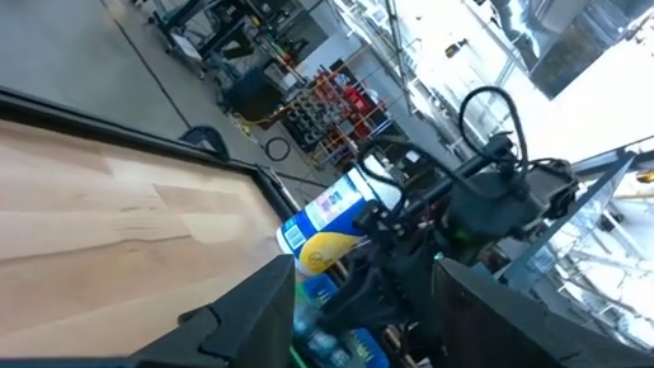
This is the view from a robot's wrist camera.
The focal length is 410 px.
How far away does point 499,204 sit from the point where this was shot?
about 0.36 metres
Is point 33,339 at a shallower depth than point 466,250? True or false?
true
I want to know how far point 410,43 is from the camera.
about 4.53 metres
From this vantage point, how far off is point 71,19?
about 2.37 metres
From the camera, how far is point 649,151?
about 2.94 metres
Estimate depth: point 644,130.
about 3.04 metres
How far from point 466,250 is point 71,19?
about 2.75 metres
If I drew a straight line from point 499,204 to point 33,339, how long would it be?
about 0.36 metres
